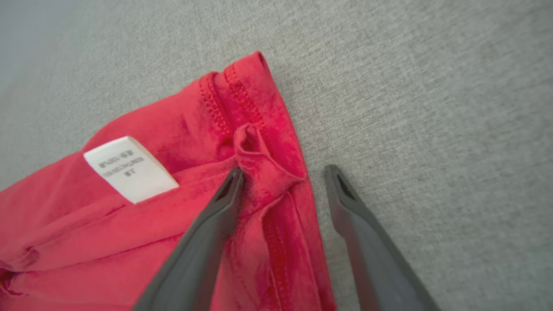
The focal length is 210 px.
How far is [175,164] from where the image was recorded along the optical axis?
11.1 centimetres

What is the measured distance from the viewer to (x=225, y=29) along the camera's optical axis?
0.125 m

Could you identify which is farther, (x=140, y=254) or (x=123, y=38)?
(x=123, y=38)

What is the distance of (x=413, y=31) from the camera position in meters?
0.086

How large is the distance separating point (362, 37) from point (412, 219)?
0.260 feet

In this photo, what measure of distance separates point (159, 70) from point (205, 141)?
0.078 meters

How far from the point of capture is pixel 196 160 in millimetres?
109

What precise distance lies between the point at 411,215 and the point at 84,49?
0.301 metres

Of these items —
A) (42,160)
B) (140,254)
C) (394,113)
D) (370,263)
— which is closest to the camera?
(370,263)

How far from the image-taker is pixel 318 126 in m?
0.096

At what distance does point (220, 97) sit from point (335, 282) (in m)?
0.096

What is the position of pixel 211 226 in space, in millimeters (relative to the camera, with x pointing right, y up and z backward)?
(-22, -25, -73)

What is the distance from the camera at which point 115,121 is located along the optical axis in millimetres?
115

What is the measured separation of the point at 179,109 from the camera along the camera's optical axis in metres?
0.103

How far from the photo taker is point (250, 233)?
0.092 meters

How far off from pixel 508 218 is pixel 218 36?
15.8 centimetres

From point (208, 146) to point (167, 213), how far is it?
0.043 meters

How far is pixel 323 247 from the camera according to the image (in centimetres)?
9.2

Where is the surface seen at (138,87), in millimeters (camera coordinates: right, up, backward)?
(-97, 48, -149)

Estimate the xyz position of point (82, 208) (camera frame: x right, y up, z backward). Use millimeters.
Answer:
(-124, -35, -132)

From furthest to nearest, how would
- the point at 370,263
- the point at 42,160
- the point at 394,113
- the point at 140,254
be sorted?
the point at 42,160 > the point at 140,254 > the point at 394,113 > the point at 370,263

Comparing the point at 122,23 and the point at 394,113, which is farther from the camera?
the point at 122,23

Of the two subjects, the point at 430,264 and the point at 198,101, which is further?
the point at 198,101
